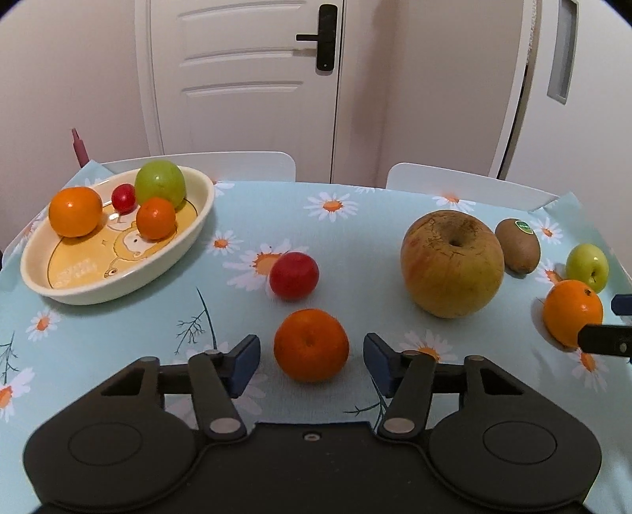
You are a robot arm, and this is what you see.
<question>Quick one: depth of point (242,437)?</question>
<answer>5.7 cm</answer>
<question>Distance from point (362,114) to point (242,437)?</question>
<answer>118.0 cm</answer>
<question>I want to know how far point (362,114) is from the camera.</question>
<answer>101.7 cm</answer>
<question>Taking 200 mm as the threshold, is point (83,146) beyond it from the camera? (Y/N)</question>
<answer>Y</answer>
